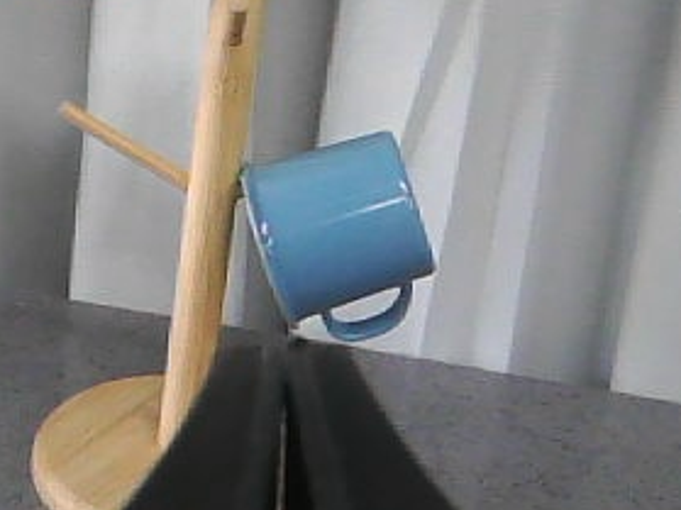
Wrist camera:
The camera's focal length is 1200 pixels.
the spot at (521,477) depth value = 60.8 centimetres
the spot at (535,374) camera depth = 72.1 centimetres
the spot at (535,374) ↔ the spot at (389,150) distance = 25.7 centimetres
